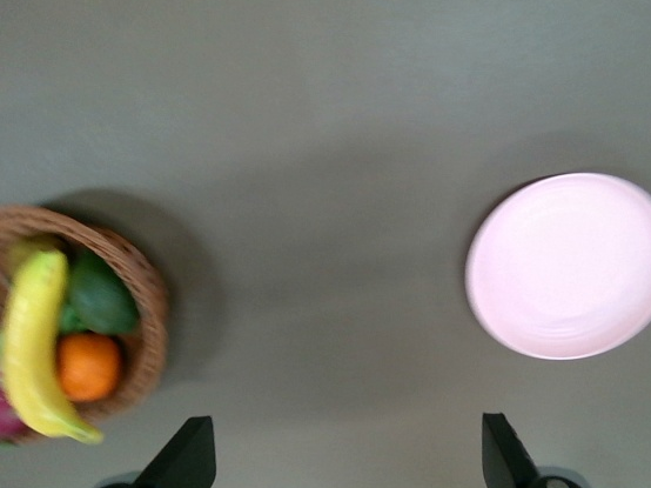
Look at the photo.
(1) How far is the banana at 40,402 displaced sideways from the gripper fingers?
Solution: left by 31.1 cm
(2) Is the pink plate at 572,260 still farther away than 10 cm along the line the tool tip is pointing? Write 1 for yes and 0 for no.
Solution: 1
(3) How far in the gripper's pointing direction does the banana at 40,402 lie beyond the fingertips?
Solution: ~26.0 cm
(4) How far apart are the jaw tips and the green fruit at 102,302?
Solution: ~37.8 cm
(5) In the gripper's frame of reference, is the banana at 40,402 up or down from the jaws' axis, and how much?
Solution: down by 11.1 cm
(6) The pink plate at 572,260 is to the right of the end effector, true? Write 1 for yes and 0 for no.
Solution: 1
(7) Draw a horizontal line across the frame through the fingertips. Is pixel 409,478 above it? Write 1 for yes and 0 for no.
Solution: 0
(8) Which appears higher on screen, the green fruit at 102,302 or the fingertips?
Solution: the green fruit at 102,302
